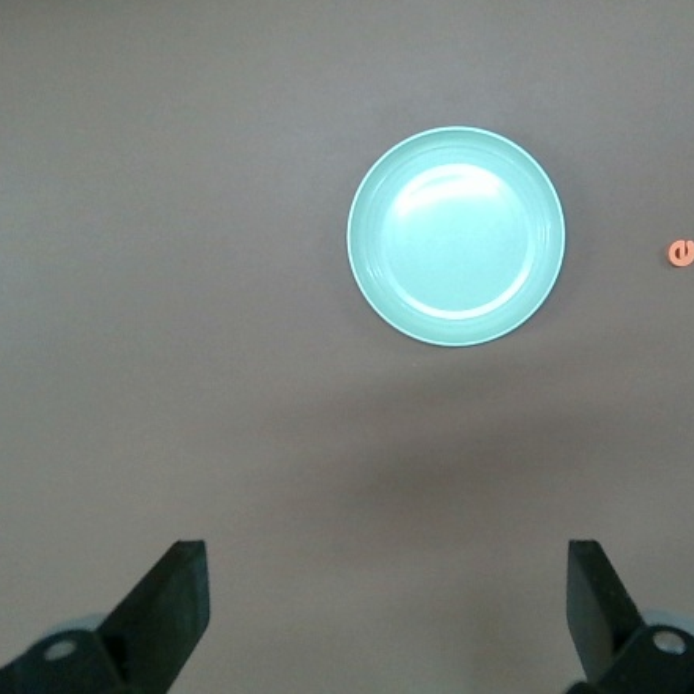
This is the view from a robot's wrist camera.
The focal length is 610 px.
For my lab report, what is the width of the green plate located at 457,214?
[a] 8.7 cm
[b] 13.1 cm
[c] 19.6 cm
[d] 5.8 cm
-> [c]
